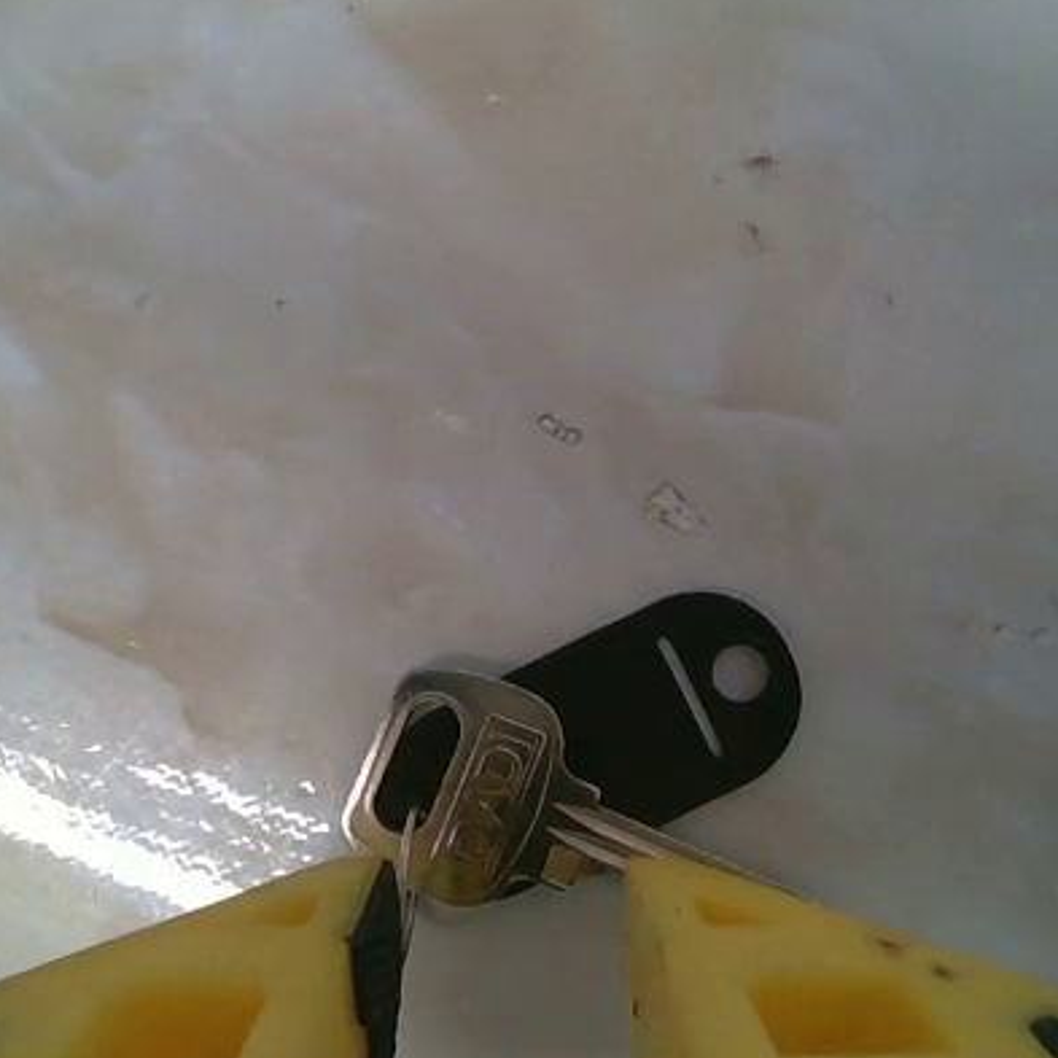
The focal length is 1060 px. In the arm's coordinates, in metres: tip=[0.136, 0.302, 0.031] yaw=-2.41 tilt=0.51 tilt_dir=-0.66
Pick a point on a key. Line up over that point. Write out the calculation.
Key: pixel (510, 819)
Spot straight below the gripper: (525, 849)
Error right in the image ≈ -0.002 m
Error up in the image ≈ 0.003 m
Image right, in the arm's axes = (cos(yaw), sin(yaw)) = (cos(-2.41), sin(-2.41)) = (-0.744, -0.668)
Image up, in the arm's axes = (-sin(yaw), cos(yaw)) = (0.668, -0.744)
Move = error right · image right + error up · image up = -0.002 · (-0.744, -0.668) + 0.003 · (0.668, -0.744) = (0.003, -0.001) m
Goal = tip + move = (0.136, 0.302) + (0.003, -0.001) = (0.139, 0.301) m
Length of the move = √(0.003² + (-0.001)²) = 0.003 m
Lined up before moving (within 0.02 m)? 0.003 < 0.02, so yes
